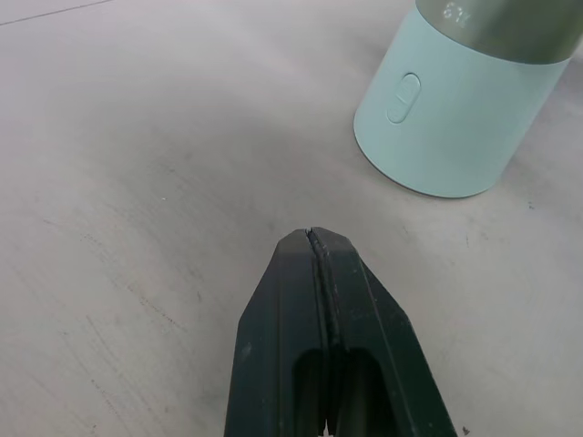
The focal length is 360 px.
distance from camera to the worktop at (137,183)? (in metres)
0.144 metres from the camera.
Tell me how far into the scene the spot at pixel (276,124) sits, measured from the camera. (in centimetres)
I'd say 17.6 centimetres.
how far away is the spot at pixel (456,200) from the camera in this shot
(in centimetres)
Approximately 16.0 centimetres.
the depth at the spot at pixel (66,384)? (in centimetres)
I'd say 9.9 centimetres.
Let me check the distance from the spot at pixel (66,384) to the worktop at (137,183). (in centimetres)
About 7.6 centimetres.
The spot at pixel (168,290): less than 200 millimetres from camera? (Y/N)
Y.
